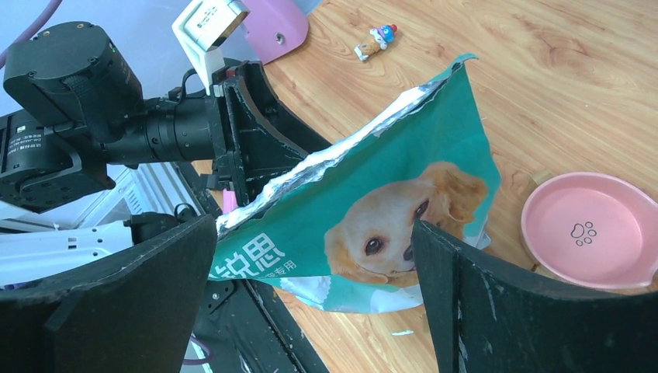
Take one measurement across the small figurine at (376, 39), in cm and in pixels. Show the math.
Physical size ≈ 7.4 cm
Opposite edges: (360, 58), (390, 25)
Size in the image = √((390 - 360)² + (58 - 25)²) = 45 px
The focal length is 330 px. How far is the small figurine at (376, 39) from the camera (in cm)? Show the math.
Depth = focal length · physical size / size in the image = 330 · 7.4 / 45 = 54.3 cm
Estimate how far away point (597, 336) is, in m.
0.050
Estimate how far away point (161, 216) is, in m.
0.497
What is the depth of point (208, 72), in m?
0.250
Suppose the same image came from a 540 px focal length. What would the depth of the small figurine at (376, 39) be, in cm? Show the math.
Depth = focal length · physical size / size in the image = 540 · 7.4 / 45 = 88.8 cm
